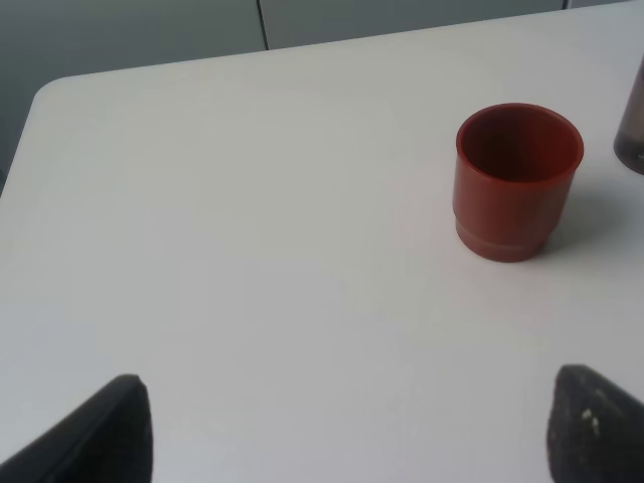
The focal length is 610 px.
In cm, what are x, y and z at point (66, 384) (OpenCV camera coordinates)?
(-17.1, 9.9, 41.6)

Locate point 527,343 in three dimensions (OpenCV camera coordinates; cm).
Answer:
(13.8, 7.0, 41.0)

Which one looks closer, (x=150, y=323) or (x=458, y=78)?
(x=150, y=323)

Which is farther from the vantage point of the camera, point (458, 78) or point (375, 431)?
point (458, 78)

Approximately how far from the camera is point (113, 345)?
0.433 meters

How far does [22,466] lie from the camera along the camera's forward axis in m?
0.079

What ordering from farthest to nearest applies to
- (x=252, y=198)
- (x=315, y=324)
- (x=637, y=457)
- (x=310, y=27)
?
1. (x=310, y=27)
2. (x=252, y=198)
3. (x=315, y=324)
4. (x=637, y=457)

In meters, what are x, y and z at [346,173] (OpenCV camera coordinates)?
(0.022, -0.055, 0.524)

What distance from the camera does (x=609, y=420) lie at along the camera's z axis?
0.092 m

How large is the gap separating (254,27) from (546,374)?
0.591 m

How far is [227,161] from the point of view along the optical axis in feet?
1.804

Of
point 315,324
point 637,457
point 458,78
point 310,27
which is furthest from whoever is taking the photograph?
point 310,27

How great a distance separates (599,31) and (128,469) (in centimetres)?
65.7

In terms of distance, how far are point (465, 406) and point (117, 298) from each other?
0.856 ft

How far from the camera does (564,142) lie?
41.2cm

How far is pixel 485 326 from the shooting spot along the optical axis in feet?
1.375

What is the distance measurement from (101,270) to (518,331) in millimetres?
314

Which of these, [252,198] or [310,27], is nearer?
[252,198]

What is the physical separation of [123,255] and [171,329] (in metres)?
0.088

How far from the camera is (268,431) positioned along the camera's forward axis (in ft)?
1.258

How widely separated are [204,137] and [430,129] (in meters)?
0.208

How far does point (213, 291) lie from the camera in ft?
1.497

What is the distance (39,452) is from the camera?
0.082 m
